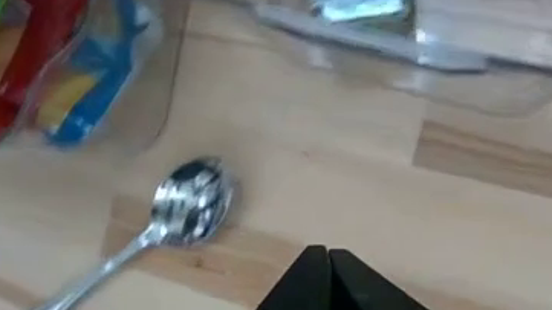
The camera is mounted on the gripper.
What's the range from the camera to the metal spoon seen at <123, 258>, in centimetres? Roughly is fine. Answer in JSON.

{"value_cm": 27}

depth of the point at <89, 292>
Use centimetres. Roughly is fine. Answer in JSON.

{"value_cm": 28}

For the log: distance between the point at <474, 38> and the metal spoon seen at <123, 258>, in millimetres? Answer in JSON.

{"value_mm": 214}

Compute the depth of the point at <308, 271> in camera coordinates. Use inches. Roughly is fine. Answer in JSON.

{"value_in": 3}

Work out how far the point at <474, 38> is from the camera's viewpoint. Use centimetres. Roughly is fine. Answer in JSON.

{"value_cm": 23}

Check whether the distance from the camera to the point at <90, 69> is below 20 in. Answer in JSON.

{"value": true}

